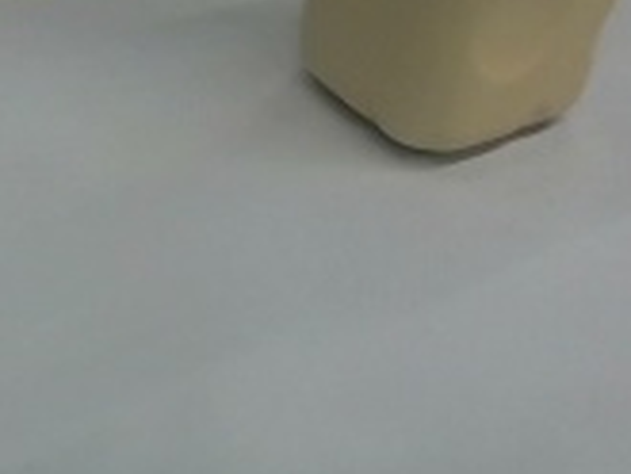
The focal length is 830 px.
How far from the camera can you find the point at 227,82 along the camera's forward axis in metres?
0.307

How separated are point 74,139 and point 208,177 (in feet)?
0.160

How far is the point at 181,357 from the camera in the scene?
0.208 m

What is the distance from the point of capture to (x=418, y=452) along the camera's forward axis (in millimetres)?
194

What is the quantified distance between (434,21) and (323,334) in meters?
0.098

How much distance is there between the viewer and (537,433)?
0.202 metres

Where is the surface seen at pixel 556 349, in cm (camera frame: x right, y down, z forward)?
(6.3, 3.0, 22.3)

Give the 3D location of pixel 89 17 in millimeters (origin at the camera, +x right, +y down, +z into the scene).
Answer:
(-93, -90, 337)

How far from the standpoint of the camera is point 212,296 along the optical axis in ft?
0.739

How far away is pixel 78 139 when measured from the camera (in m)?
0.272

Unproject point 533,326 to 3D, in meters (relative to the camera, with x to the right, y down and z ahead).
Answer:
(0.058, 0.024, 0.228)

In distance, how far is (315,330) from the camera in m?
0.220

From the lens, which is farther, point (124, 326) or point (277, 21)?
point (277, 21)

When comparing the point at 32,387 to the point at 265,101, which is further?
the point at 265,101

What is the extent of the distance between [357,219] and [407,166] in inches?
1.33

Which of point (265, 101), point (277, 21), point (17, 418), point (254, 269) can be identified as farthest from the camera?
point (277, 21)

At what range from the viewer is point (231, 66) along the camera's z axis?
1.034ft

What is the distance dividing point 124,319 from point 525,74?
147 millimetres

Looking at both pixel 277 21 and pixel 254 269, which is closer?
pixel 254 269

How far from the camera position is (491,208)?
26.6 centimetres

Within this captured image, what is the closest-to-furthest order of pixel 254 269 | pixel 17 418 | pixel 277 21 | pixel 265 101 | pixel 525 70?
pixel 17 418 < pixel 254 269 < pixel 525 70 < pixel 265 101 < pixel 277 21

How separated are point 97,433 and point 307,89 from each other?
0.537 ft

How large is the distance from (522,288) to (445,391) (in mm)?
46
